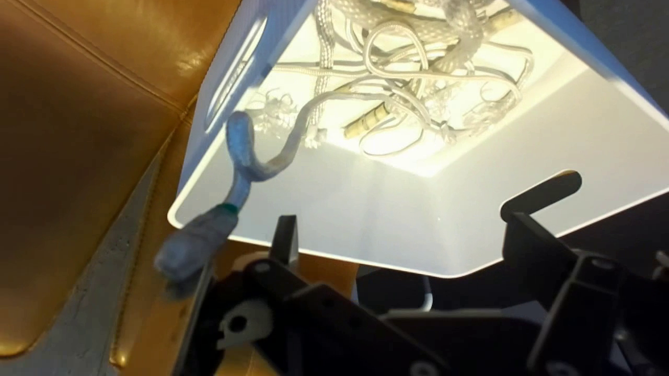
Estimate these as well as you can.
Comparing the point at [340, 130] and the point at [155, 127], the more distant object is the point at [340, 130].
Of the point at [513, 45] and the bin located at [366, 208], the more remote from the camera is the bin located at [366, 208].
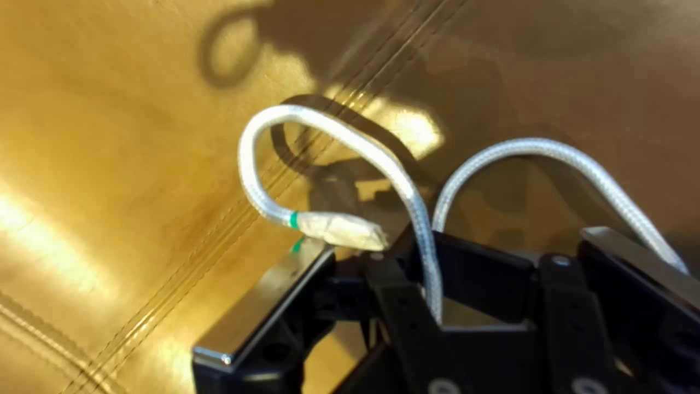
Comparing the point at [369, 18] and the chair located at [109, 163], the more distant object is the chair located at [109, 163].
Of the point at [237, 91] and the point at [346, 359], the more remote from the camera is the point at [237, 91].
